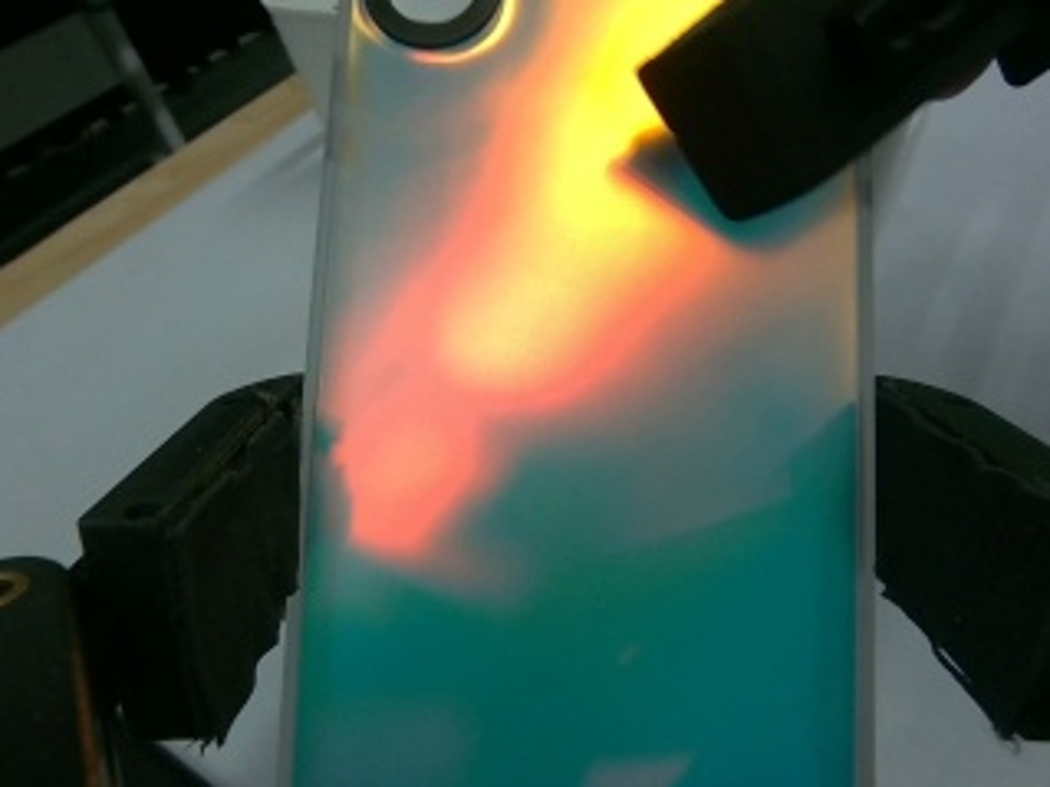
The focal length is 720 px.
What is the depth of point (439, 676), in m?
0.082
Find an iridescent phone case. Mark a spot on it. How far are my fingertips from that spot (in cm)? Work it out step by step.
Where the fingertips would meet: at (577, 443), depth ≈ 11.4 cm
Iridescent phone case: at (577, 620), depth ≈ 8.3 cm
Forward = object depth - fingertip depth = 8.3 - 11.4 = -3.1 cm
Right of the fingertips ≈ -0.3 cm
Down from the fingertips ≈ 1.9 cm
Total distance = √(forward² + right² + down²) = √((-3.1)² + (-0.3)² + 1.9²) = 3.6 cm
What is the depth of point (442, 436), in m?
0.084
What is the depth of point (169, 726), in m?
0.067
